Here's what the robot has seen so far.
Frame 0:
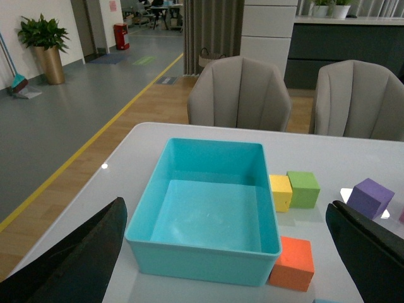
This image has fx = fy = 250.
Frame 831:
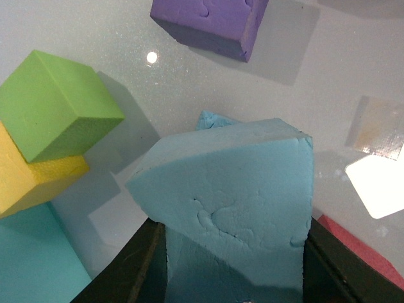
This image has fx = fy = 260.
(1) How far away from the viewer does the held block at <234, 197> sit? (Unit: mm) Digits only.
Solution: 78
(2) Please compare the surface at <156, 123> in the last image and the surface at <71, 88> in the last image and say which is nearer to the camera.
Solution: surface at <71, 88> in the last image
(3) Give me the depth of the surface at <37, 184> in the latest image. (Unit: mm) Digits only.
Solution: 194
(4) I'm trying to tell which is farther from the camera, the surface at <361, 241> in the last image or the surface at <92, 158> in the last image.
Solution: surface at <92, 158> in the last image
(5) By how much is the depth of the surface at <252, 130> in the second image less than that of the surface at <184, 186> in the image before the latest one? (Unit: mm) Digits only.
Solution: 552
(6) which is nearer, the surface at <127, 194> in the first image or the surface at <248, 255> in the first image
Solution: surface at <248, 255> in the first image
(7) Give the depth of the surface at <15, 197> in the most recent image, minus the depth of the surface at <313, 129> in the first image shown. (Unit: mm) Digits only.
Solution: -838
